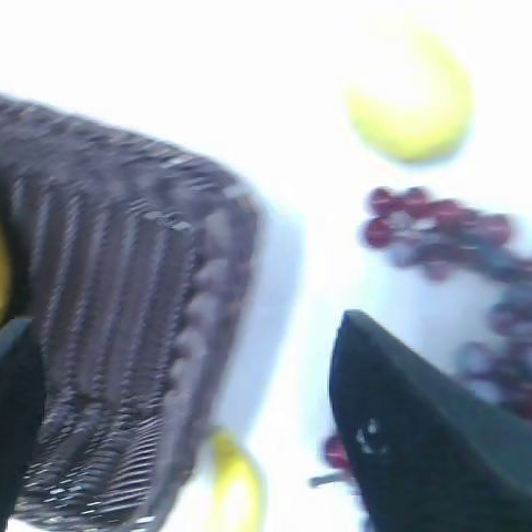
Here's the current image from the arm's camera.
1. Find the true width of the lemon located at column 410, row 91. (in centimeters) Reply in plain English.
A grasp on the lemon located at column 410, row 91 requires a jaw opening of about 7.2 centimeters.
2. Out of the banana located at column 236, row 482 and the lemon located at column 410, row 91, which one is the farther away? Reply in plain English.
Between the banana located at column 236, row 482 and the lemon located at column 410, row 91, the one lying at greater depth is the banana.
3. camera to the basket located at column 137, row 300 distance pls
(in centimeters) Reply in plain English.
The basket located at column 137, row 300 sits 34.3 centimeters from the camera.
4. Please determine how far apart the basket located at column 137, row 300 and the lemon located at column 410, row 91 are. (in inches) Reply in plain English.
The distance of the basket located at column 137, row 300 from the lemon located at column 410, row 91 is about 7.7 inches.
